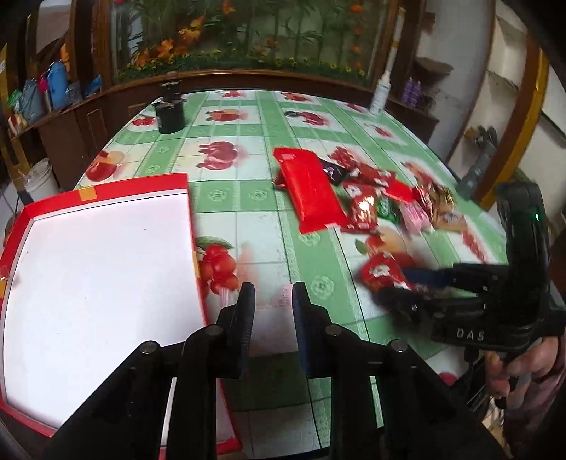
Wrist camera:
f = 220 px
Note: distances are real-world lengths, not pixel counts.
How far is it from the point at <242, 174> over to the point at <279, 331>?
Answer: Around 20.5 centimetres.
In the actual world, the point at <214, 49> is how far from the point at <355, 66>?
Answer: Roughly 92.6 centimetres in a straight line.
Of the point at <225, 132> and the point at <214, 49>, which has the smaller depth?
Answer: The point at <225, 132>.
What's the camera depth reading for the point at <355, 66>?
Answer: About 108.9 centimetres.
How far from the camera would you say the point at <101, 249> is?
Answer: I'd say 17.4 centimetres.
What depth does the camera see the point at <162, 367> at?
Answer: The camera is 6.1 centimetres from the point at <162, 367>.
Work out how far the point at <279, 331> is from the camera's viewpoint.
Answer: It's about 15.9 centimetres away.
